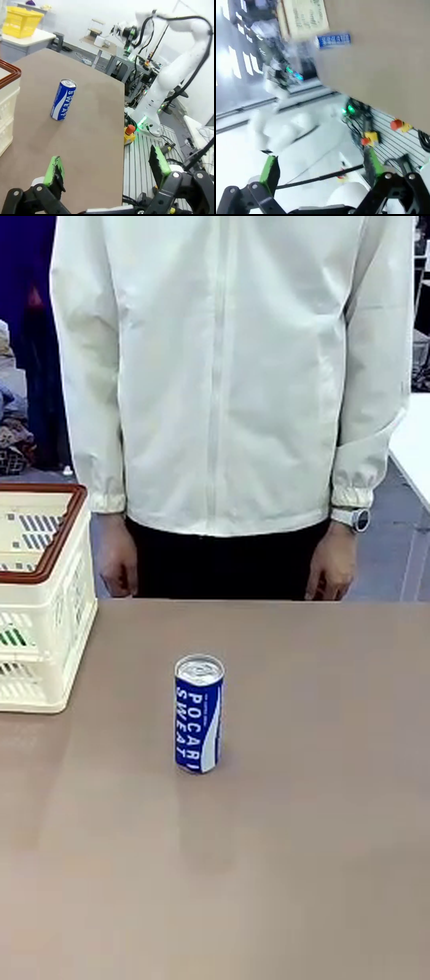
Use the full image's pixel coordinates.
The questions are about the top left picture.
**Question:** What's the minimum gripper opening that fits around the can at pixel (63, 100)?
Options: 77 mm | 33 mm | 50 mm
**Answer:** 50 mm

**Question:** How long is the can at pixel (63, 100), as best you can tell?
Options: 547 mm | 1081 mm | 277 mm | 140 mm
**Answer:** 140 mm

**Question:** Depth reading at the can at pixel (63, 100)?
Options: 1783 mm | 483 mm | 3426 mm | 928 mm
**Answer:** 483 mm

